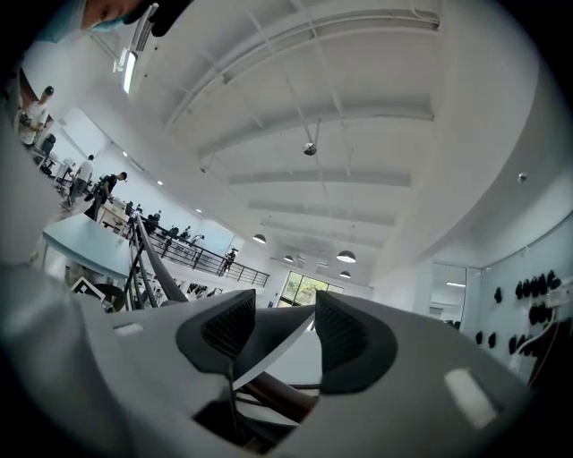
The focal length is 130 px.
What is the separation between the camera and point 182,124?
2601 mm

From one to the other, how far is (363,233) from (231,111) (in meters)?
4.84

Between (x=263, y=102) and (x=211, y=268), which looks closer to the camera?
(x=263, y=102)

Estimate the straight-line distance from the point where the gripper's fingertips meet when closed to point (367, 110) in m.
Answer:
2.46

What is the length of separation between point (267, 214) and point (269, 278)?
354.5 centimetres

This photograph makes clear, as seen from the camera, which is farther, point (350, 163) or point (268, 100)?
point (350, 163)

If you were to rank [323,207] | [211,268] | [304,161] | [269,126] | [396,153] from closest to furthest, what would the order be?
[396,153] < [269,126] < [304,161] < [323,207] < [211,268]

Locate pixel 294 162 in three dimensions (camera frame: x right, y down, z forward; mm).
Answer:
(246, -1461, 3007)

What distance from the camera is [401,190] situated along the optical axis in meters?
2.36

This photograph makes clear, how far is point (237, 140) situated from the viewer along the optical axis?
2.83 metres

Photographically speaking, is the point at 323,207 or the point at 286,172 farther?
the point at 323,207

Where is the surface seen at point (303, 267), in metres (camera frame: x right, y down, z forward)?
(0.995, 2.128, 6.414)

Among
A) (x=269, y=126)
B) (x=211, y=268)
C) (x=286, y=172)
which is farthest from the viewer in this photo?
(x=211, y=268)

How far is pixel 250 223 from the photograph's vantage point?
5.98m

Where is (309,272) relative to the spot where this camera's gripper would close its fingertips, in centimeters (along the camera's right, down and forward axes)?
(124.2, 225.1, 613.6)

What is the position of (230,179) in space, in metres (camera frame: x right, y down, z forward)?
(-1.848, -1.578, 4.423)

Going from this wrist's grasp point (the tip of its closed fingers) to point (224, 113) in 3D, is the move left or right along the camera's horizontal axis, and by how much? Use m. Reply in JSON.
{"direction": "left", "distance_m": 1.233}

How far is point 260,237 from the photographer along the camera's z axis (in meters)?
4.93

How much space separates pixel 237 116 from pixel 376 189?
3.37 metres

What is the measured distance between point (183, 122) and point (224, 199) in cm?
298.3

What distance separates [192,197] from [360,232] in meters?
6.20

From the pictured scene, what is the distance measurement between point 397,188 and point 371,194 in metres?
0.61

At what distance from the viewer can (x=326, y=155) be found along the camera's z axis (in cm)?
251.2

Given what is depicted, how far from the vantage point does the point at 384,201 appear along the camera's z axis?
9.268 ft

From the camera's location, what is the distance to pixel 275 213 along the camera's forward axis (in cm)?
506.6

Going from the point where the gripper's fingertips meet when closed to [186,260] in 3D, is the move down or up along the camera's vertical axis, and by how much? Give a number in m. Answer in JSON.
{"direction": "down", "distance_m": 1.308}

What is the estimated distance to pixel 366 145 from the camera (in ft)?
6.45
